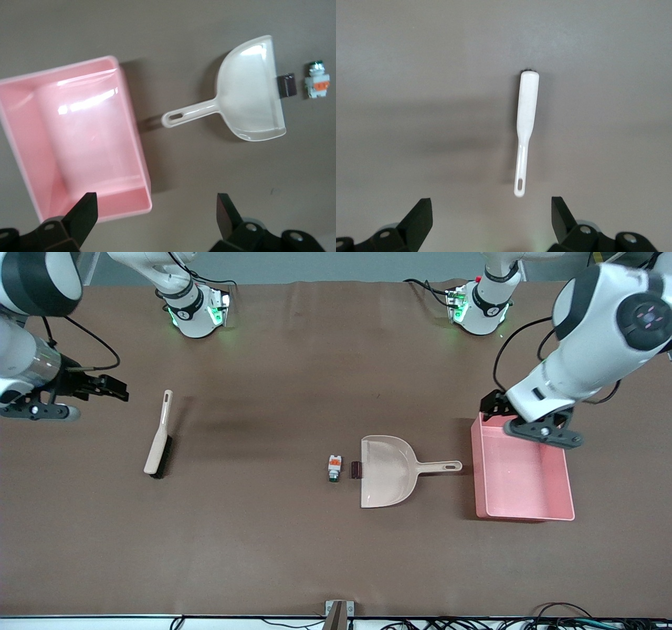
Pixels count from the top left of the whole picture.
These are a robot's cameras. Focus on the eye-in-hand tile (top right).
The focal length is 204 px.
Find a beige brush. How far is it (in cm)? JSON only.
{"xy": [526, 120], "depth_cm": 45.2}
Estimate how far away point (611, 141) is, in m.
0.514
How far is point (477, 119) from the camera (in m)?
0.507
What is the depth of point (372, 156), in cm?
53.5
